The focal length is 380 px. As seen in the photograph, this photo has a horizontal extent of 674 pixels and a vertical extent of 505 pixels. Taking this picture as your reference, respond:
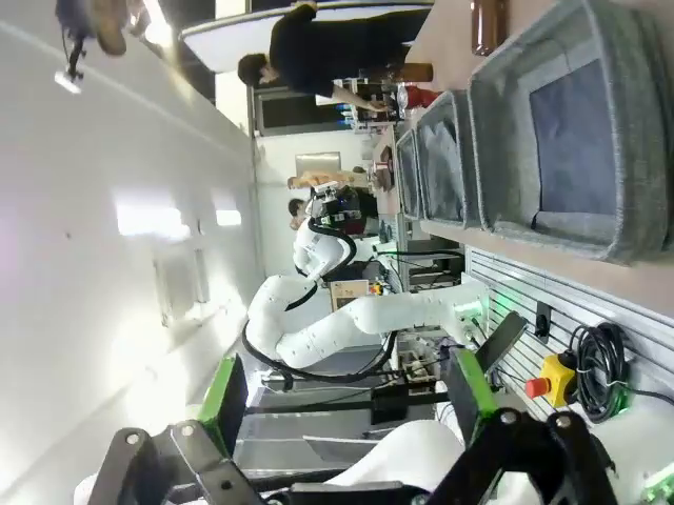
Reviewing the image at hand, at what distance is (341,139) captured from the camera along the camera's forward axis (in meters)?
5.825

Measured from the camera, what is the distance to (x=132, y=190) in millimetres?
2498

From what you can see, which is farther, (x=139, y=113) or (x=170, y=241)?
(x=170, y=241)

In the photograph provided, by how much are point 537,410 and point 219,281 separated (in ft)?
12.703

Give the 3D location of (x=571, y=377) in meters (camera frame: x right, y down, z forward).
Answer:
(0.417, 0.209, 0.572)

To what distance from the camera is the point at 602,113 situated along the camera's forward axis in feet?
0.977

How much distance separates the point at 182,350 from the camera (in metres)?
3.035

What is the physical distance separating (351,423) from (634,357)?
3.746 m

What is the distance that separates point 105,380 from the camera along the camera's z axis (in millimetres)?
1916

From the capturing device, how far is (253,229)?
585.4 cm

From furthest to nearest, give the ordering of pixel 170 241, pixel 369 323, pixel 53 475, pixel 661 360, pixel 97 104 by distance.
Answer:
pixel 170 241 > pixel 97 104 > pixel 53 475 > pixel 369 323 > pixel 661 360

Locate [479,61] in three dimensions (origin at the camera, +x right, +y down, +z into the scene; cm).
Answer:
(26.1, -36.7, 60.4)

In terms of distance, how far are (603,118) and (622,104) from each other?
12.3 centimetres

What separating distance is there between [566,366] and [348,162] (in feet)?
18.278

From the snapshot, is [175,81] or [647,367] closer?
[647,367]

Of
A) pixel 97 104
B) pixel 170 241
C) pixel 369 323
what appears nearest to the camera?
pixel 369 323

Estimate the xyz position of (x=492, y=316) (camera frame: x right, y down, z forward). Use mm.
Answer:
(434, 156, 1005)

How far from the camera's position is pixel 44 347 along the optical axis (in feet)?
4.759

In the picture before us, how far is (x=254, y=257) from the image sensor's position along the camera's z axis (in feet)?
18.654

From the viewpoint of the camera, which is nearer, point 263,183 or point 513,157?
point 513,157

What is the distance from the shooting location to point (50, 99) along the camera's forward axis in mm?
1541

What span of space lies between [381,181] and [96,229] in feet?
6.837

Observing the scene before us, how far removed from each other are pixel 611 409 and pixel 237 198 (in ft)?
17.225
